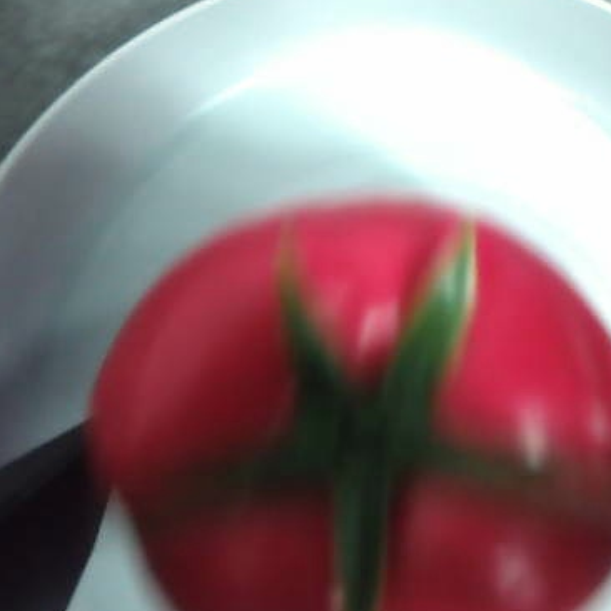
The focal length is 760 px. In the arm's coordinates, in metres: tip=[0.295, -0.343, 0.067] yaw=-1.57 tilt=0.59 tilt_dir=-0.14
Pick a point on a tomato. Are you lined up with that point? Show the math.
Tomato: pixel (373, 434)
Where the gripper would land: (405, 431)
Gap right in the picture: about -0.007 m
Gap up in the picture: about 0.000 m
Picture right, in the arm's axes = (cos(yaw), sin(yaw)) = (cos(-1.57), sin(-1.57)) = (0.001, -1.000)
Picture up, in the arm's axes = (-sin(yaw), cos(yaw)) = (1.000, 0.001)
Move = gap right * picture right + gap up * picture up = -0.007 * (0.001, -1.000) + 0.000 * (1.000, 0.001) = (0.000, 0.007) m
Goal = tip + move = (0.295, -0.343) + (0.000, 0.007) = (0.295, -0.336) m
Distance to move = sqrt(0.000^2 + 0.007^2) = 0.007 m
Lined up (within 0.02 m)? 0.007 < 0.02, so yes
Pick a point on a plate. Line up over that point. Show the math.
Plate: pixel (555, 65)
Where the gripper would land: (405, 431)
Gap right in the picture: about 0.036 m
Gap up in the picture: about 0.078 m
Picture right, in the arm's axes = (cos(yaw), sin(yaw)) = (cos(-1.57), sin(-1.57)) = (0.001, -1.000)
Picture up, in the arm's axes = (-sin(yaw), cos(yaw)) = (1.000, 0.001)
Move = gap right * picture right + gap up * picture up = 0.036 * (0.001, -1.000) + 0.078 * (1.000, 0.001) = (0.078, -0.036) m
Goal = tip + move = (0.295, -0.343) + (0.078, -0.036) = (0.373, -0.379) m
Distance to move = sqrt(0.078^2 + (-0.036)^2) = 0.086 m
Lined up to begin with (within 0.02 m)? 0.086 >= 0.02, so no
